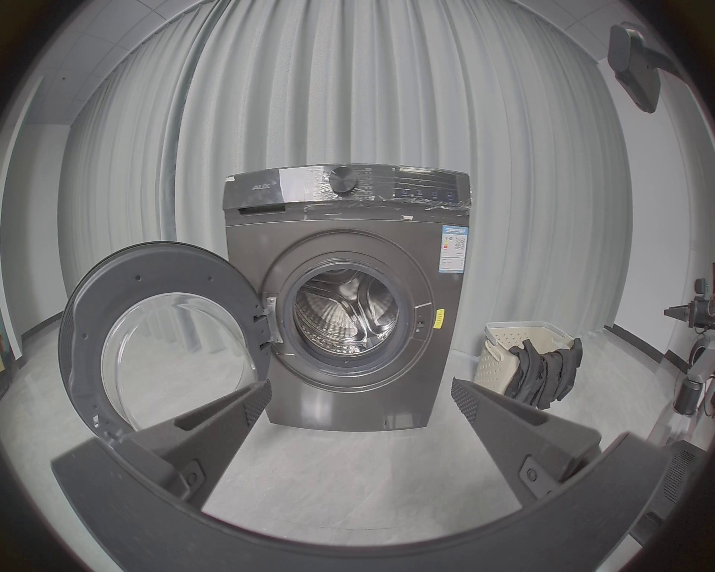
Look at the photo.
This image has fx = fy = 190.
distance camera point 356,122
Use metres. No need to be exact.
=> About 0.76 metres from the camera.
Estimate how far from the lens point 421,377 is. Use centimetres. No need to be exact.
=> The camera is 53 centimetres from point 421,377.
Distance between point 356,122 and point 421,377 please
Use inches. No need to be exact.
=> Just about 43 inches.
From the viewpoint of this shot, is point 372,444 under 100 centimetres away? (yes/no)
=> Yes
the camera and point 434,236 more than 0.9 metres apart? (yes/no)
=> No
